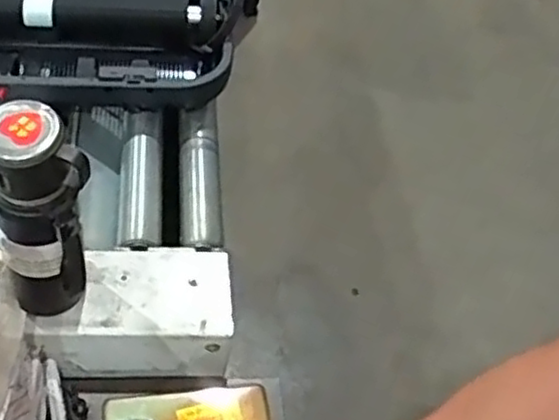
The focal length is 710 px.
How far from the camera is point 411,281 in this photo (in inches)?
66.02

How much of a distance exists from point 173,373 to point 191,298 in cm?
9.4

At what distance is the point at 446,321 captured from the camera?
162.8cm

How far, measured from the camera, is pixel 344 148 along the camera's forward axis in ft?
6.508

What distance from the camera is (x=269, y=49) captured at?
209.6 cm

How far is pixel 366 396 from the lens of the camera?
148.9cm

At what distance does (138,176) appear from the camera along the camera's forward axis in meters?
0.826

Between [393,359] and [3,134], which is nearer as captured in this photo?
[3,134]

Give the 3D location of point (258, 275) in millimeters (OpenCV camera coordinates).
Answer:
(-51, 145, 1603)

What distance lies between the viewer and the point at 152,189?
81.3cm

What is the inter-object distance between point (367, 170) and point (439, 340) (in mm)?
447

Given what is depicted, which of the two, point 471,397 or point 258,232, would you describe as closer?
point 471,397

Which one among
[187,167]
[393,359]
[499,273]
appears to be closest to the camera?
[187,167]

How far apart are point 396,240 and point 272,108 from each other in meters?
0.534

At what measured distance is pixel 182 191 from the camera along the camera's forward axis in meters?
0.829

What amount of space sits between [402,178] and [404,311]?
0.371m

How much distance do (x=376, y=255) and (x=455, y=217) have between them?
9.08 inches

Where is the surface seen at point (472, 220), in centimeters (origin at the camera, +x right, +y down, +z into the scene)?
(45.5, 2.3, 179.4)

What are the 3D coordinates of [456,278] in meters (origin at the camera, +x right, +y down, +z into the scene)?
(0.396, 0.154, 1.707)

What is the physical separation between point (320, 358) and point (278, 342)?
0.308 ft

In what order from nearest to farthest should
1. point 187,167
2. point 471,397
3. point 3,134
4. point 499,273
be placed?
point 471,397 → point 3,134 → point 187,167 → point 499,273

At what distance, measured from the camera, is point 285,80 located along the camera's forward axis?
2.104 m

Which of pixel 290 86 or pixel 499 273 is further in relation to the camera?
pixel 290 86
